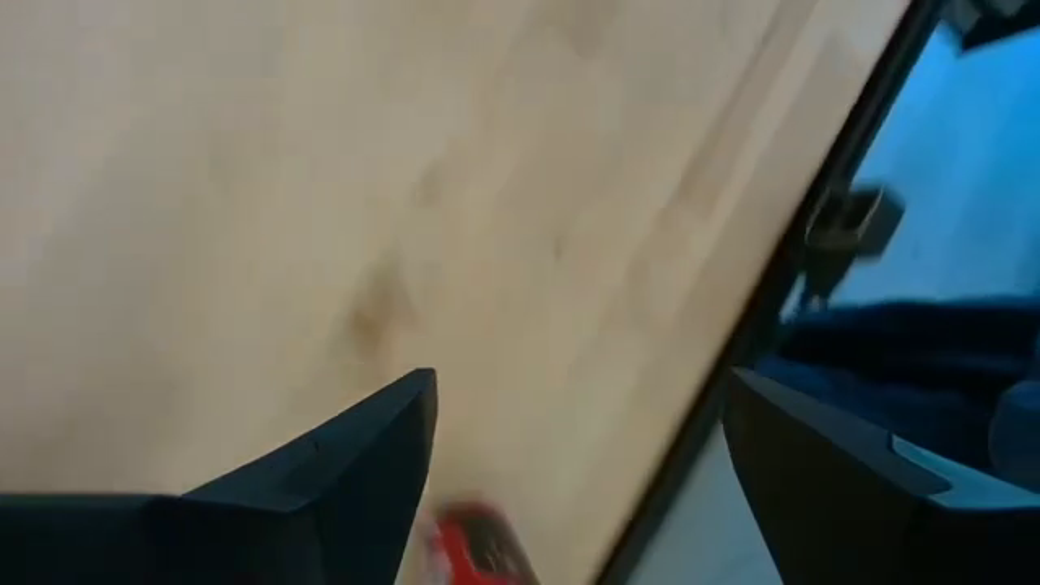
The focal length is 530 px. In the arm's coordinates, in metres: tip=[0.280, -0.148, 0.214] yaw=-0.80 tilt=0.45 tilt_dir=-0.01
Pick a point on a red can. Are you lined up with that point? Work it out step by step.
Red can: at (473, 550)
Spot straight below the gripper: (425, 319)
Error right in the image ≈ 0.016 m
Error up in the image ≈ -0.119 m
Image right, in the arm's axes = (cos(yaw), sin(yaw)) = (cos(-0.80), sin(-0.80)) = (0.697, -0.717)
Image up, in the arm's axes = (-sin(yaw), cos(yaw)) = (0.717, 0.697)
Move = error right * image right + error up * image up = 0.016 * (0.697, -0.717) + (-0.119) * (0.717, 0.697) = (-0.074, -0.094) m
New position = tip + move = (0.280, -0.148) + (-0.074, -0.094) = (0.206, -0.242) m
Distance to move = sqrt((-0.074)^2 + (-0.094)^2) = 0.120 m
Lined up (within 0.02 m)? 0.120 >= 0.02, so no
